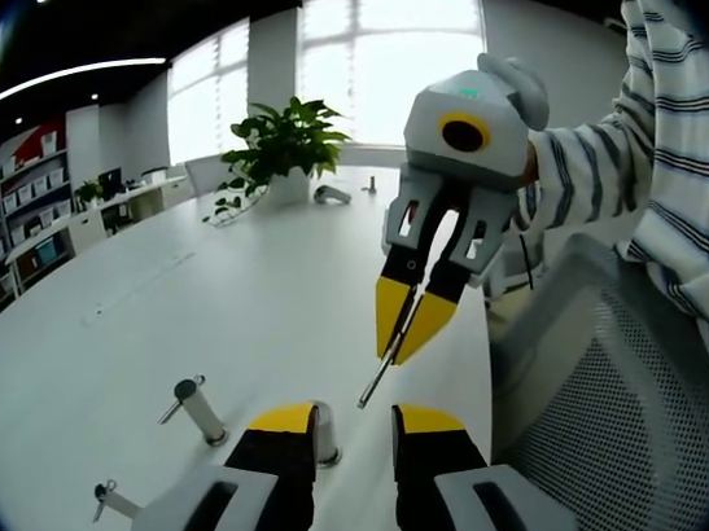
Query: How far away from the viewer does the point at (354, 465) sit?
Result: 0.17 meters.
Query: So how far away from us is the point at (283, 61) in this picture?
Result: 2.16 meters.
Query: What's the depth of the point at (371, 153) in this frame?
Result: 2.34 meters.
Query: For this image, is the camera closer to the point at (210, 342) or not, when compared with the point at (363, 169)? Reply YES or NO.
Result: YES.
